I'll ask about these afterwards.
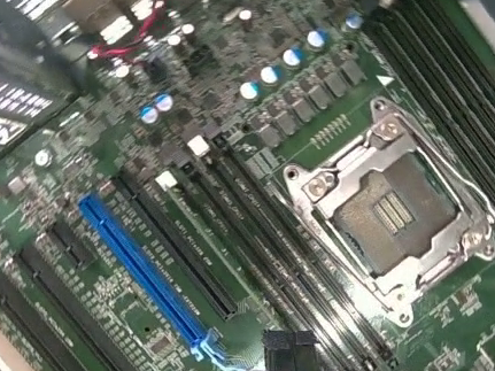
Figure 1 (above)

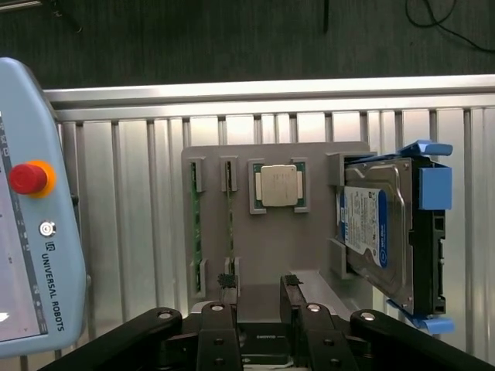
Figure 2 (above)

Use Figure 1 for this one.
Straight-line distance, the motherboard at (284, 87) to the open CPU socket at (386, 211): 8 centimetres.
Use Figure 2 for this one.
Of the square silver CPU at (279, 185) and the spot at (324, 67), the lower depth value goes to the square silver CPU at (279, 185).
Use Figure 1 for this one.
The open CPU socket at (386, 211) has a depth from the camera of 23 centimetres.
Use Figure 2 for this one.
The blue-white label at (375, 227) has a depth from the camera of 24 centimetres.
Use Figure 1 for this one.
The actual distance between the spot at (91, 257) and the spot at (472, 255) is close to 20 centimetres.
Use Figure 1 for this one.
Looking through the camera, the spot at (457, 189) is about 23 centimetres away.
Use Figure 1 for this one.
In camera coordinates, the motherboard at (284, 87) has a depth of 23 centimetres.
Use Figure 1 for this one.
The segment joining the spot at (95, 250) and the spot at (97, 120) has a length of 6 centimetres.
